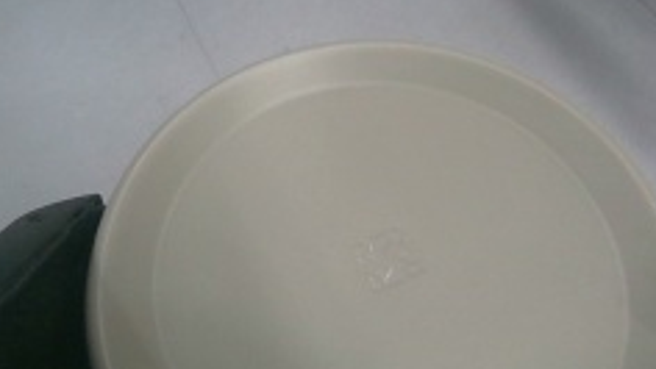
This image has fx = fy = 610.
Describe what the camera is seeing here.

A shallow round cream-coloured piece with a raised rim and a small embossed mark near its middle lies on a pale surface, with a dark gripper finger at the left edge.

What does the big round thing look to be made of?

It looks like smooth moulded plastic.

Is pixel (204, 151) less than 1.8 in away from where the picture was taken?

No

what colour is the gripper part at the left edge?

It's a very dark green, close to black.

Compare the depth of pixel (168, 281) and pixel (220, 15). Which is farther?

Pixel (220, 15) is farther.

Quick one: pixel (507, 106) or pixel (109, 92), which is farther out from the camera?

I'd go with pixel (109, 92).

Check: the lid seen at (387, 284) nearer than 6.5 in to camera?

Yes

